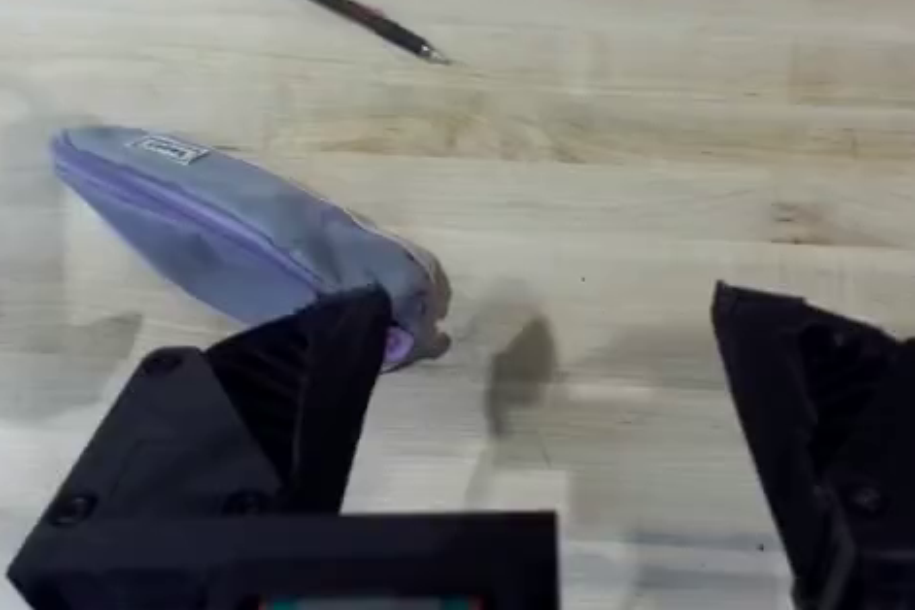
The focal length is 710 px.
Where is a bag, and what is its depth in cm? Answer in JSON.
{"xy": [236, 230], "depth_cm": 34.3}
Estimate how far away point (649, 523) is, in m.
0.408
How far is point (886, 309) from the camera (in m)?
0.427
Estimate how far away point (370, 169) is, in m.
0.451
